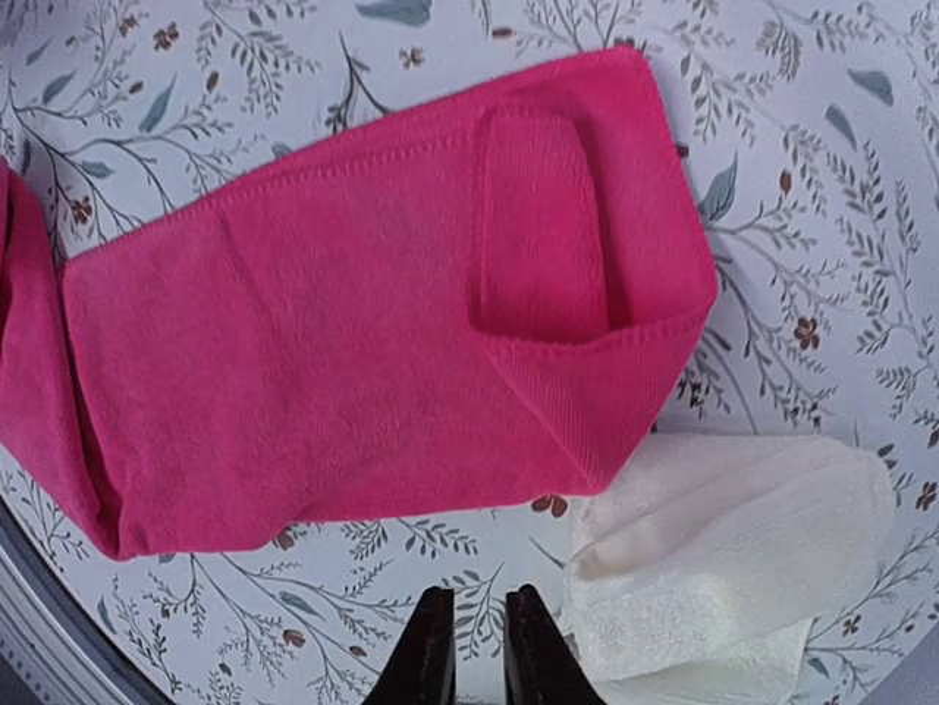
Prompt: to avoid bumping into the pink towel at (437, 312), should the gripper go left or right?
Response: right

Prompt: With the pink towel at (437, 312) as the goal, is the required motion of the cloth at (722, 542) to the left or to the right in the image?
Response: left

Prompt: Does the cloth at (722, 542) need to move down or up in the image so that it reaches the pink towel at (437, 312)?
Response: up

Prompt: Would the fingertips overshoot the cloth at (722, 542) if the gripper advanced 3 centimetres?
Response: no

